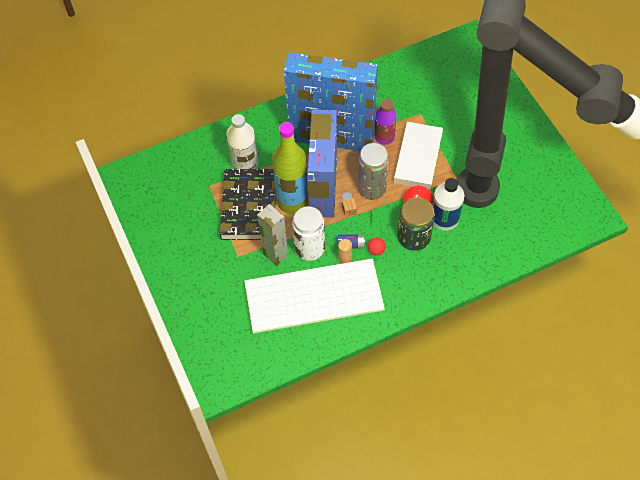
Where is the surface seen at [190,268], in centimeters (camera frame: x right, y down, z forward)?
(-30.2, 6.6, 226.1)

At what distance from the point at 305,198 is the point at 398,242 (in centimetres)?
24.3

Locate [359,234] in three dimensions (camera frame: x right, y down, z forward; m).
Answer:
(0.092, -0.013, 2.267)

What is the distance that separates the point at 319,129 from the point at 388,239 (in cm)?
31.1

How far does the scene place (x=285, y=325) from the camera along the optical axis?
7.129 ft

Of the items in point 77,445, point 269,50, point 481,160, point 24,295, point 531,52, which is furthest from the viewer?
point 269,50

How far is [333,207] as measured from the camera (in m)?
2.276

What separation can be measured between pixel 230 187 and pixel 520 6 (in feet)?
2.787

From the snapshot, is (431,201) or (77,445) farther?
(77,445)

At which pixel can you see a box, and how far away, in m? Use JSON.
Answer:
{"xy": [273, 234], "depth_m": 2.128}

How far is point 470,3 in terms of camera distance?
3851 millimetres

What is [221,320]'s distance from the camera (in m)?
2.196

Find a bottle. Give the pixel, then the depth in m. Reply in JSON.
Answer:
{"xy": [385, 123], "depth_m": 2.337}

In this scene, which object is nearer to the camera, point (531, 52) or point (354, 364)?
point (531, 52)

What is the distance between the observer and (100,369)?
3.133 metres

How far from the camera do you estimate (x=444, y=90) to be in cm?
249.5

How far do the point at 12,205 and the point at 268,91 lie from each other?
1022mm

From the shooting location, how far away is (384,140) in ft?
7.874

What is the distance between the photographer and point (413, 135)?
2397 mm
